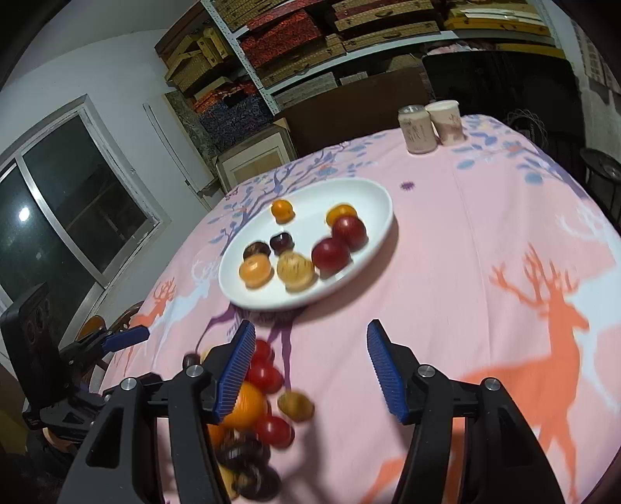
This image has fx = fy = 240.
> Pick the nearer of point column 255, row 164 and the white plate at column 373, row 194.
The white plate at column 373, row 194.
> distance camera point column 157, row 200
Roughly is fine. Say it as you would aloud.
Fifty inches.
> I need the depth offset of point column 148, row 159 relative to point column 312, row 349, please. Roughly is fine. Say it as you would aloud.
Thirty-eight inches.
> How far is point column 157, row 200 to the white plate at column 373, row 194? Roughly is fine. Say it as you would aloud.
Fifty-eight inches.
> Which sits further from the lens, point column 402, row 244 or point column 164, row 142?
Point column 164, row 142.
> How far back from the lens is point column 355, row 429? Roughly is fine. Say it as you would aloud.
Six inches.
> In the actual world, point column 402, row 244 is how far from point column 355, row 429? Roughly is fine. Say it as you would aloud.
Eight inches.
